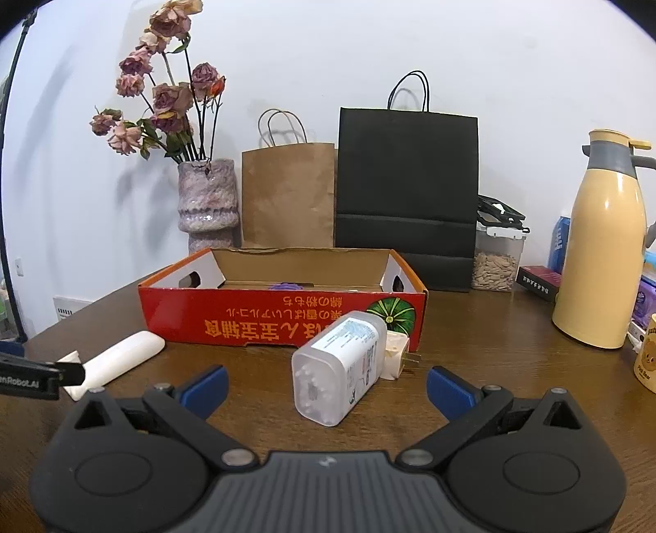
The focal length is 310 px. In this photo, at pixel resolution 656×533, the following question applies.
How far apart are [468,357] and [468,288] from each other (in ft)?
0.817

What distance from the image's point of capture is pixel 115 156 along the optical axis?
67.2 centimetres

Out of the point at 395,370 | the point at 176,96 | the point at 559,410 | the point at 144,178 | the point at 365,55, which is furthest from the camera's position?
the point at 144,178

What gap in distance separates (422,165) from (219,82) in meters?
0.372

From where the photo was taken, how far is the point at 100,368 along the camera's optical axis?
0.797 ft

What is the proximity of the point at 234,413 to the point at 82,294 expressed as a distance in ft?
3.476

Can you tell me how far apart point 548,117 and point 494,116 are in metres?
0.153

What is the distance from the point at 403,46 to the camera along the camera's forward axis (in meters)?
0.487

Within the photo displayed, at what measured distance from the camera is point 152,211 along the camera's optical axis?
71.2cm

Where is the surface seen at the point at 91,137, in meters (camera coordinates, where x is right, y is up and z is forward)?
(-0.771, 0.515, 0.660)

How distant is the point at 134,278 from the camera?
79.4 cm

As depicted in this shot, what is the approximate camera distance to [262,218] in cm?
60.9

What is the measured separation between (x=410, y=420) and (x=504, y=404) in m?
0.169

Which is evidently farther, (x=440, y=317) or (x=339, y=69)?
(x=339, y=69)

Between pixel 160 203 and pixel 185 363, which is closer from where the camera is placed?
pixel 185 363

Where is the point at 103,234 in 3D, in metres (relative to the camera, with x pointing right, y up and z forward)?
(-0.718, 0.199, 0.764)

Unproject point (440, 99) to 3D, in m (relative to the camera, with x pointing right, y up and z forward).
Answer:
(0.237, 0.422, 0.520)

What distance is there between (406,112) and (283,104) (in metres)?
0.283

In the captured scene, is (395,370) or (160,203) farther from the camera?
(160,203)

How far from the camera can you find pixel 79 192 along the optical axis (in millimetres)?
731

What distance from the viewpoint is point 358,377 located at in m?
0.226

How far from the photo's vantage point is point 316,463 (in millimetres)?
55

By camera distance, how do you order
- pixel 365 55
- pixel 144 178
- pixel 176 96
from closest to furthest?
pixel 176 96 < pixel 365 55 < pixel 144 178
